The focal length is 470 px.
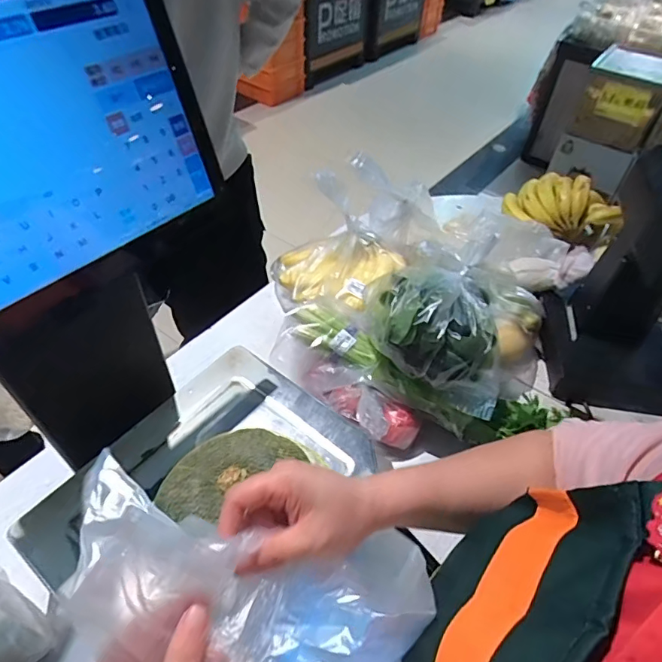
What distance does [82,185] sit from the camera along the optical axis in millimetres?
402

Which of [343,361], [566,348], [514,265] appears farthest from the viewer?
[514,265]

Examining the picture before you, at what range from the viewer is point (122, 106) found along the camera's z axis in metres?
0.41

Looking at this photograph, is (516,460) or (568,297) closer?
(516,460)

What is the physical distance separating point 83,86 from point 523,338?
2.454 ft

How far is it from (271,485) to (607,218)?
38.40 inches

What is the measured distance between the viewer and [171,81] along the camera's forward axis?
0.43m

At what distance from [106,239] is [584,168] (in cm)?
244.0

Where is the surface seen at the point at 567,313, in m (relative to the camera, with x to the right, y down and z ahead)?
(0.446, -0.033, 0.893)

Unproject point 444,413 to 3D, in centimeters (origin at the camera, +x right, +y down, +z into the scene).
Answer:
(17.7, 12.8, 73.4)

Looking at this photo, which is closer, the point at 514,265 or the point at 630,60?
the point at 514,265

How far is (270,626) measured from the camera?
0.975ft

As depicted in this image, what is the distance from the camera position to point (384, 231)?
41.18 inches

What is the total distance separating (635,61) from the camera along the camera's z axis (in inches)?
71.91

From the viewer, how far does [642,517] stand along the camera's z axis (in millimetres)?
242

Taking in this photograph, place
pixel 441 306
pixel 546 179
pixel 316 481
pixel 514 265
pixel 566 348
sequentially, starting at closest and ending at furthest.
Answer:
1. pixel 316 481
2. pixel 441 306
3. pixel 566 348
4. pixel 514 265
5. pixel 546 179

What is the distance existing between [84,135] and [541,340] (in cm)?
80.0

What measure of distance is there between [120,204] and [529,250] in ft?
2.62

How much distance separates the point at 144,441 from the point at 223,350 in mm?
342

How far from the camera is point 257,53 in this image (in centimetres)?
106.8

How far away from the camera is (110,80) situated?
1.295ft

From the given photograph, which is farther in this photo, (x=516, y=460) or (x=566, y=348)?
(x=566, y=348)

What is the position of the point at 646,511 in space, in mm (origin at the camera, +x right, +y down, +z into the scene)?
(160, 92, 240)
